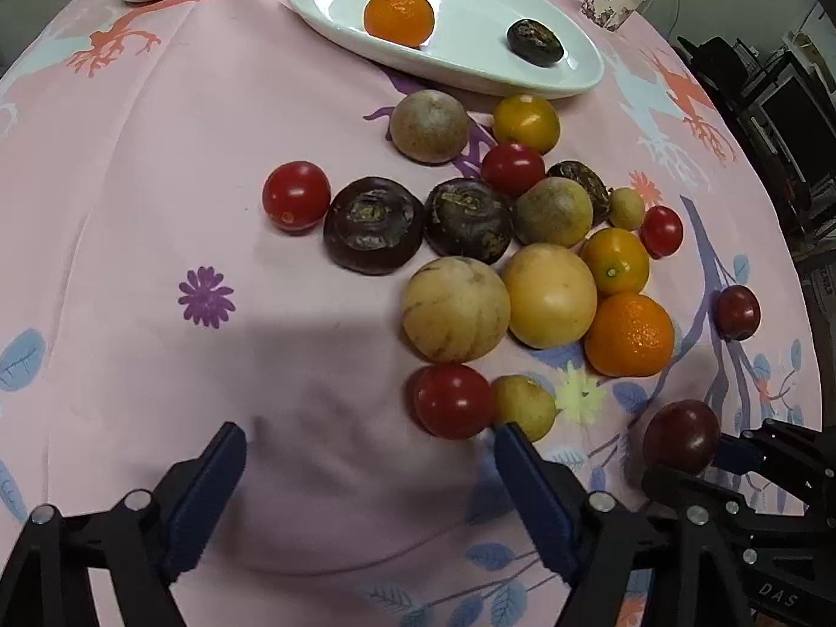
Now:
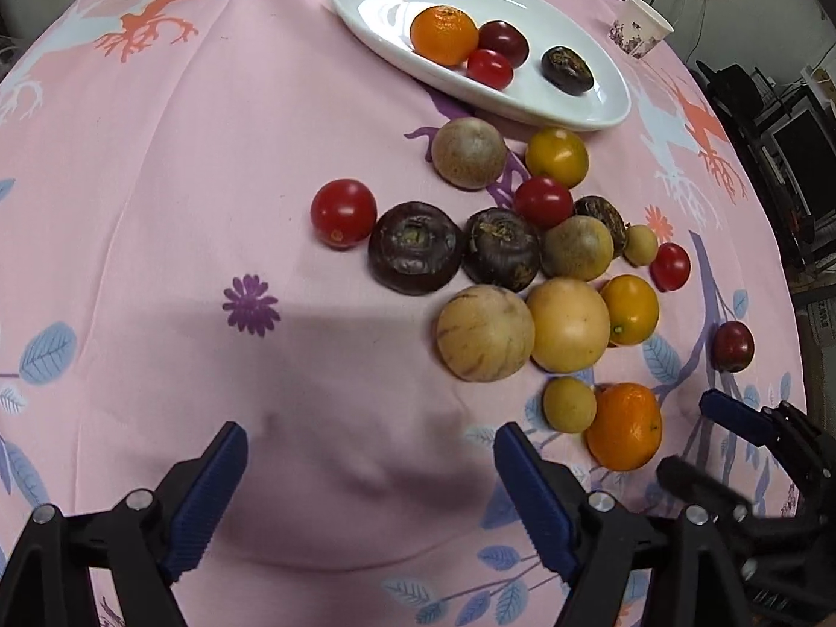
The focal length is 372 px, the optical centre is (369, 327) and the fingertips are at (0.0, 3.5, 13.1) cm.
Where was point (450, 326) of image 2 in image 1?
[413, 303]
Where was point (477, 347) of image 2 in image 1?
[443, 322]
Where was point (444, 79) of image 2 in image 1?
[401, 57]
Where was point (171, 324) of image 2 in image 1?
[133, 322]
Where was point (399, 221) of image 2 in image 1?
[353, 198]
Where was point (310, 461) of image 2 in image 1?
[274, 456]
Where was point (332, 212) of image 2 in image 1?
[282, 195]
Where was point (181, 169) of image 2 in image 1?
[144, 170]
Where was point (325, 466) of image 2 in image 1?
[289, 461]
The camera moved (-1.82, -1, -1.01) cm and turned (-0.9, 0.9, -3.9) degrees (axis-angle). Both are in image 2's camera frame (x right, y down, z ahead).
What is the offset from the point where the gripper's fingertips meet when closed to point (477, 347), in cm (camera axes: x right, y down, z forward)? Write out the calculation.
In image 1: (443, 322)
Lens distortion: too large to triangulate
Depth by eye ≈ 13.8 cm
Right of the camera ≈ 4.2 cm
Down from the camera ≈ 0.8 cm
Offset = (right, down, depth) - fingertips = (4.2, 0.8, 13.8) - (0.0, 3.5, 13.1) = (4.2, -2.7, 0.7) cm
Is that point where the fingertips would close? no
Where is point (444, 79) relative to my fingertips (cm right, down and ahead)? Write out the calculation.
In image 1: (401, 57)
Lens distortion: too large to triangulate
Depth by eye ≈ 17.0 cm
Right of the camera ≈ 4.2 cm
Down from the camera ≈ -13.7 cm
Offset = (right, down, depth) - fingertips = (4.2, -13.7, 17.0) - (0.0, 3.5, 13.1) = (4.2, -17.2, 3.9) cm
Is that point where the fingertips would close? no
